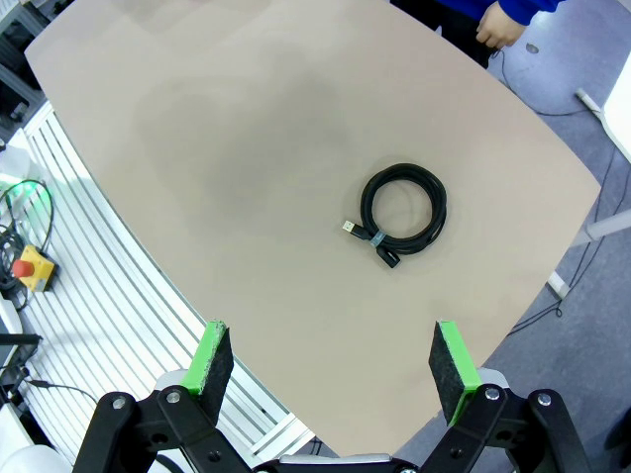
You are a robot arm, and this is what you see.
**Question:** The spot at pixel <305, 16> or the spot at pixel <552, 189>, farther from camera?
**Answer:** spot at pixel <305, 16>

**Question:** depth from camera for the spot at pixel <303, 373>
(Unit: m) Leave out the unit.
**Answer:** 0.446

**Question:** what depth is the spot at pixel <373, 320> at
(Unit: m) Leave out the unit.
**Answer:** 0.455

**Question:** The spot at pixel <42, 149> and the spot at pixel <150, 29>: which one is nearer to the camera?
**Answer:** spot at pixel <150, 29>

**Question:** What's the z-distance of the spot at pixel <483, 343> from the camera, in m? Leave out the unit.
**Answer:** 0.440

